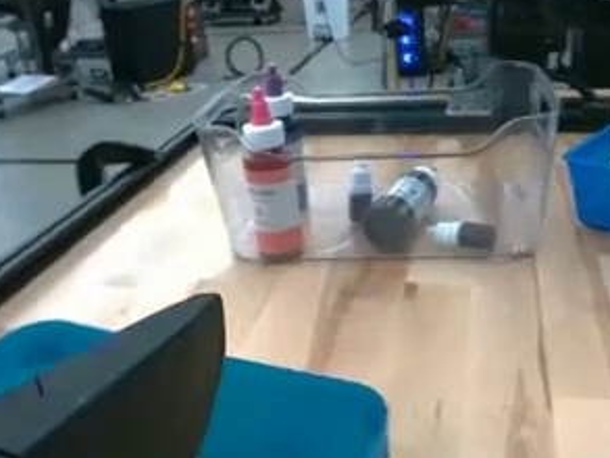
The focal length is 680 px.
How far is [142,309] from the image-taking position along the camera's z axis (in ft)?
1.516

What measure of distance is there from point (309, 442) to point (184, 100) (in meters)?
4.155

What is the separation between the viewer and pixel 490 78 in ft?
2.229

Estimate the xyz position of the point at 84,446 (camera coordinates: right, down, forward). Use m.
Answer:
(-0.022, 0.021, 0.071)

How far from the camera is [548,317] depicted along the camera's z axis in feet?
1.298

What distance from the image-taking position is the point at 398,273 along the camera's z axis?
1.524 ft

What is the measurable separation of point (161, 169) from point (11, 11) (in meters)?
4.282

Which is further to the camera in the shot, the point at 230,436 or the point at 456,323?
the point at 456,323

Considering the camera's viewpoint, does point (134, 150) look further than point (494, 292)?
Yes

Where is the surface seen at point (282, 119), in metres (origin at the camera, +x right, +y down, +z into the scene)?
(-0.017, -0.086, 0.534)

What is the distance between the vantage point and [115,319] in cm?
45.5

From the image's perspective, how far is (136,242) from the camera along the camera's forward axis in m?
0.558

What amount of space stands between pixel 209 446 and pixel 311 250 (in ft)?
0.687

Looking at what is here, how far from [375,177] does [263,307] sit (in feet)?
0.371

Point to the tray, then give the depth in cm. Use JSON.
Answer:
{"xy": [284, 423], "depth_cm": 27.9}

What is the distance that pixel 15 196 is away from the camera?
314.3 centimetres

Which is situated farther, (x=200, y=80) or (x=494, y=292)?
(x=200, y=80)

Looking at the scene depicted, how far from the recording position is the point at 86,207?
0.597m
